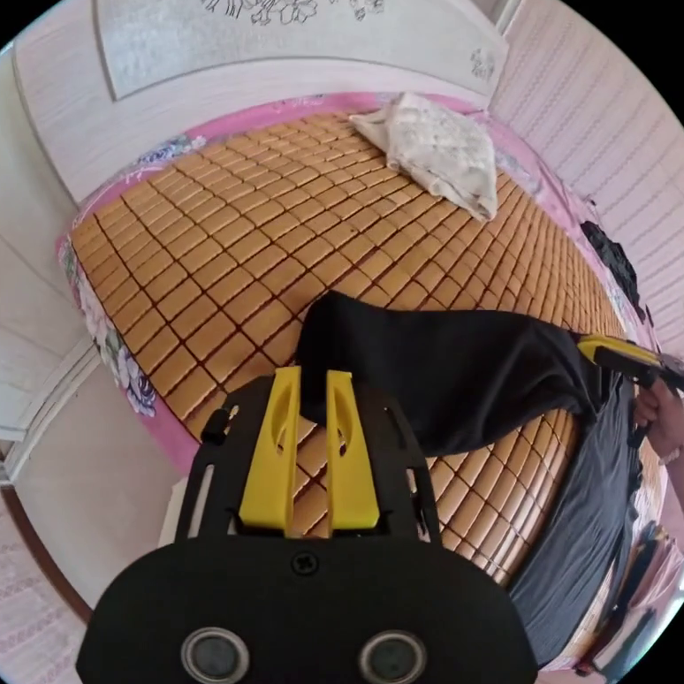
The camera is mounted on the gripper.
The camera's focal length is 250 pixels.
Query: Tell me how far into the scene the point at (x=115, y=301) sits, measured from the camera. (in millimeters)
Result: 212mm
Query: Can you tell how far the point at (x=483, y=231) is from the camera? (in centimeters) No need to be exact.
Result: 43cm
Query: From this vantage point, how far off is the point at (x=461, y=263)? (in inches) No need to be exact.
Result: 14in
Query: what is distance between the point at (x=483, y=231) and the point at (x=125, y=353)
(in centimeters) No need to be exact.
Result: 61cm
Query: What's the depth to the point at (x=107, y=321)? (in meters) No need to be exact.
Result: 0.21m
